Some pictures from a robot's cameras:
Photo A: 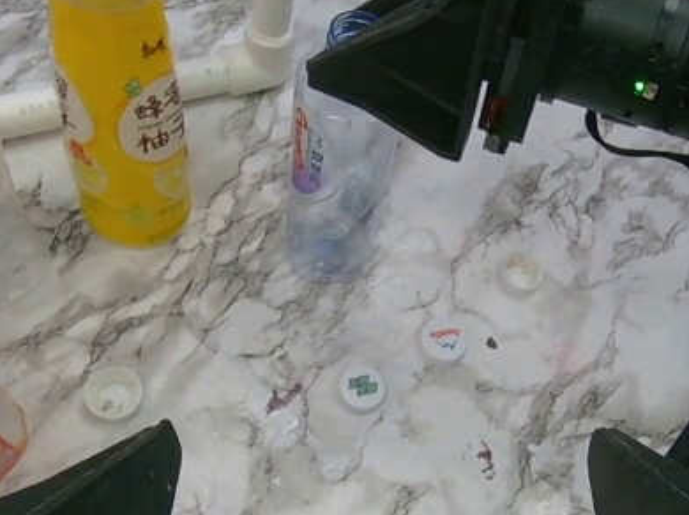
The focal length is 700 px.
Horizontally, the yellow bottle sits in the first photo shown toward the left.
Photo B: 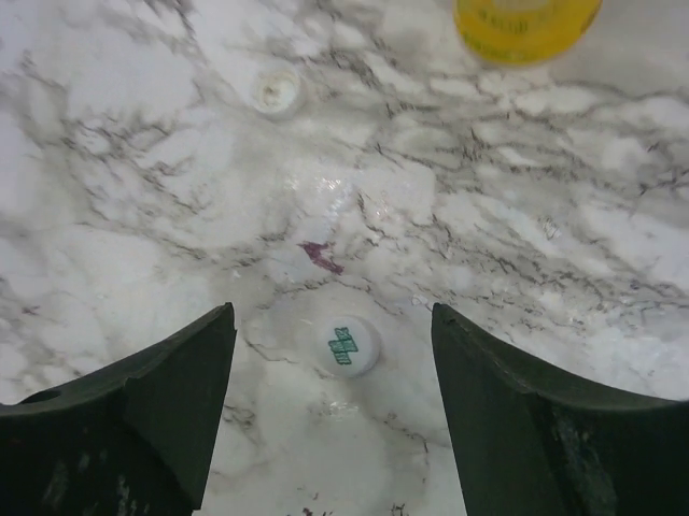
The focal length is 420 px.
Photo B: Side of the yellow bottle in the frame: right.
